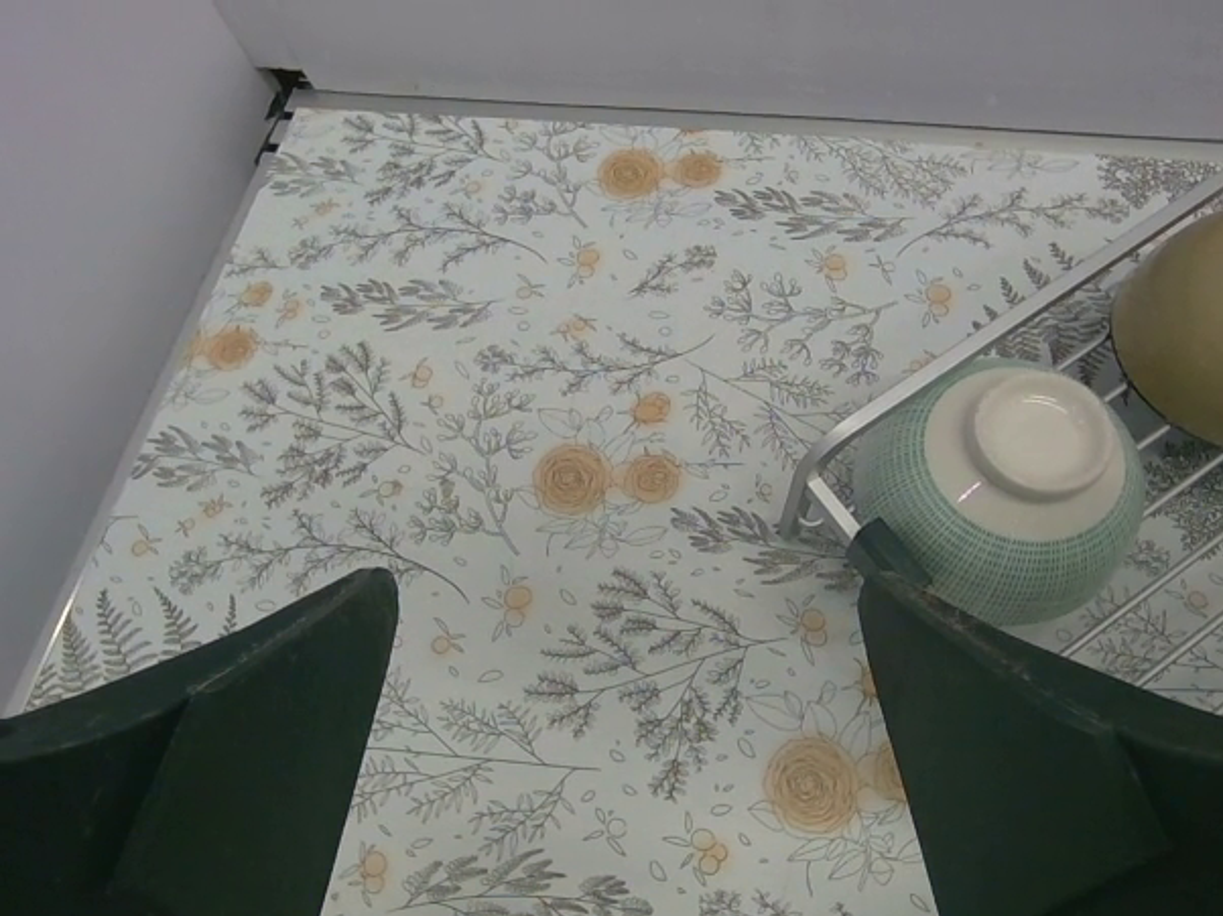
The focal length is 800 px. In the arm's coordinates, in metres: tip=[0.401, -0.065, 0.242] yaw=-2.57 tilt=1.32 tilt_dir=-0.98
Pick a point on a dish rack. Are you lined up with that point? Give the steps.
Dish rack: at (823, 512)
Where the gripper would land if it went straight down: (663, 750)
Error right in the picture ≈ 0.066 m
Error up in the picture ≈ 0.081 m
Picture right, in the arm's axes = (cos(yaw), sin(yaw)) = (cos(-2.57), sin(-2.57)) = (-0.841, -0.541)
Picture up, in the arm's axes = (-sin(yaw), cos(yaw)) = (0.541, -0.841)
Move = error right · picture right + error up · picture up = 0.066 · (-0.841, -0.541) + 0.081 · (0.541, -0.841) = (-0.012, -0.104) m
Target = tip + move = (0.401, -0.065) + (-0.012, -0.104) = (0.389, -0.169) m
Length of the move = √((-0.012)² + (-0.104)²) = 0.105 m
Lined up (within 0.02 m)? 0.105 ≥ 0.02, so no
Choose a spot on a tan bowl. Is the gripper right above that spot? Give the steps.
Tan bowl: at (1207, 313)
Where the gripper would land if it went straight down: (663, 750)
Error right in the picture ≈ 0.220 m
Error up in the picture ≈ 0.151 m
Picture right, in the arm's axes = (cos(yaw), sin(yaw)) = (cos(-2.57), sin(-2.57)) = (-0.841, -0.541)
Picture up, in the arm's axes = (-sin(yaw), cos(yaw)) = (0.541, -0.841)
Move = error right · picture right + error up · picture up = 0.220 · (-0.841, -0.541) + 0.151 · (0.541, -0.841) = (-0.103, -0.246) m
Target = tip + move = (0.401, -0.065) + (-0.103, -0.246) = (0.298, -0.311) m
Length of the move = √((-0.103)² + (-0.246)²) = 0.267 m
Lined up (within 0.02 m)? 0.267 ≥ 0.02, so no
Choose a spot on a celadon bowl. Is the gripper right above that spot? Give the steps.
Celadon bowl: at (1004, 476)
Where the gripper would land if it went straight down: (663, 750)
Error right in the picture ≈ 0.122 m
Error up in the picture ≈ 0.076 m
Picture right, in the arm's axes = (cos(yaw), sin(yaw)) = (cos(-2.57), sin(-2.57)) = (-0.841, -0.541)
Picture up, in the arm's axes = (-sin(yaw), cos(yaw)) = (0.541, -0.841)
Move = error right · picture right + error up · picture up = 0.122 · (-0.841, -0.541) + 0.076 · (0.541, -0.841) = (-0.061, -0.130) m
Target = tip + move = (0.401, -0.065) + (-0.061, -0.130) = (0.340, -0.195) m
Length of the move = √((-0.061)² + (-0.130)²) = 0.144 m
Lined up (within 0.02 m)? 0.144 ≥ 0.02, so no
